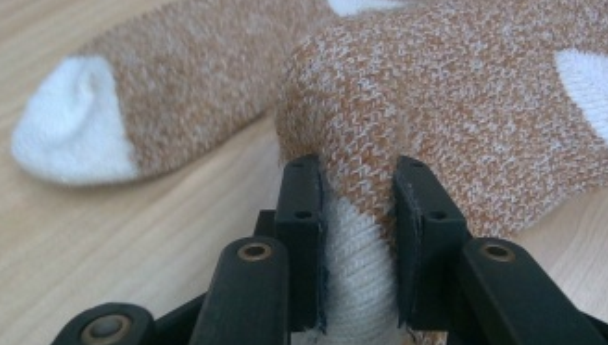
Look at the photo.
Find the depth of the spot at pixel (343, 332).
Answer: 88 mm
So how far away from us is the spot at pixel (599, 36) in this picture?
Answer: 150 mm
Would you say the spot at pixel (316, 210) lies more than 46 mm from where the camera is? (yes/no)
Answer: yes
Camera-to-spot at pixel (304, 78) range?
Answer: 109 mm
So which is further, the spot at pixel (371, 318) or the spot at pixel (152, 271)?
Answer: the spot at pixel (152, 271)
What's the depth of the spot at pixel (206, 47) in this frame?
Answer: 200 mm
